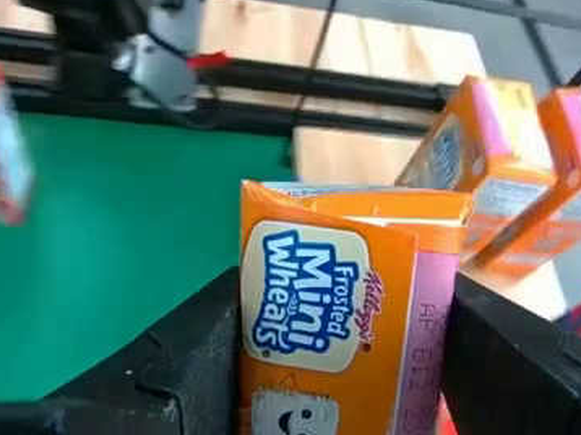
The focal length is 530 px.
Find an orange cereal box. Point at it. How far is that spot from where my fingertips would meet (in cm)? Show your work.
Where the fingertips would meet: pixel (351, 294), depth ≈ 10.9 cm
Orange cereal box: pixel (348, 247), depth ≈ 8.4 cm
Forward = object depth - fingertip depth = 8.4 - 10.9 = -2.5 cm
Right of the fingertips ≈ -0.3 cm
Down from the fingertips ≈ -1.2 cm
Distance = √(forward² + right² + down²) = √((-2.5)² + (-0.3)² + (-1.2)²) = 2.8 cm
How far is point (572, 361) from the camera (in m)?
0.066
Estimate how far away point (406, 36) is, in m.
0.582
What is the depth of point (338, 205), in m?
0.086
